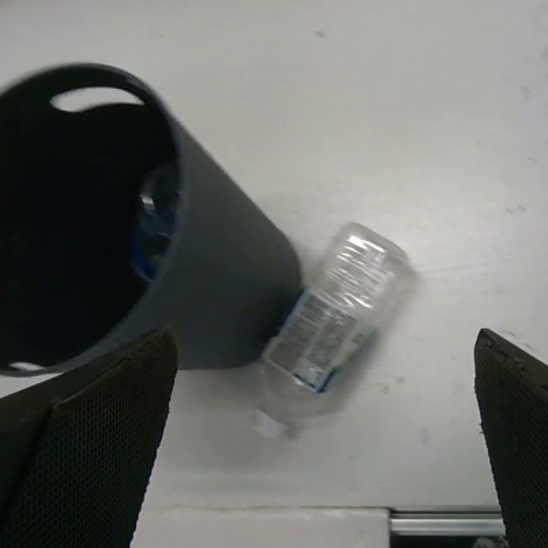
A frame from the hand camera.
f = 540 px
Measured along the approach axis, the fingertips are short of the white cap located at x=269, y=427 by 10.9 centimetres.
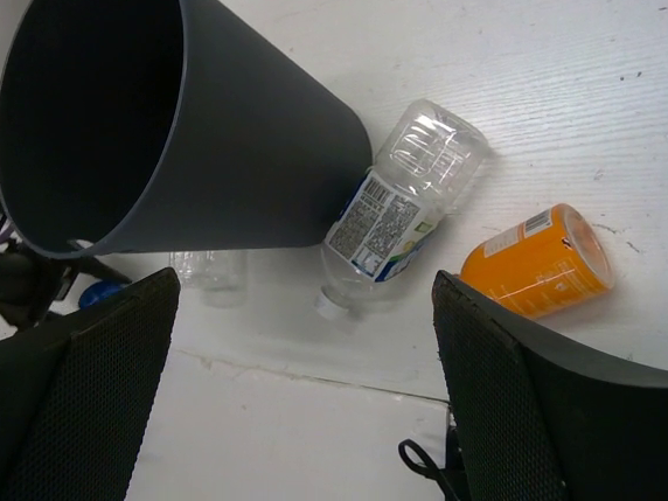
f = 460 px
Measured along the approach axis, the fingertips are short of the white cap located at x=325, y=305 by 11.6 centimetres.
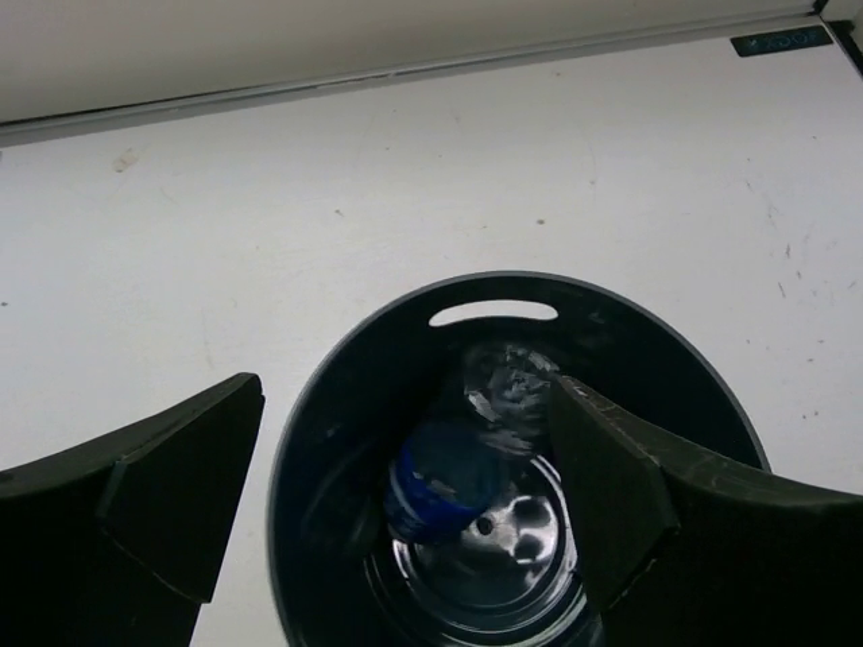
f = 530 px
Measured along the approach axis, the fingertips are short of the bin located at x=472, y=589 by 1.7 centimetres.
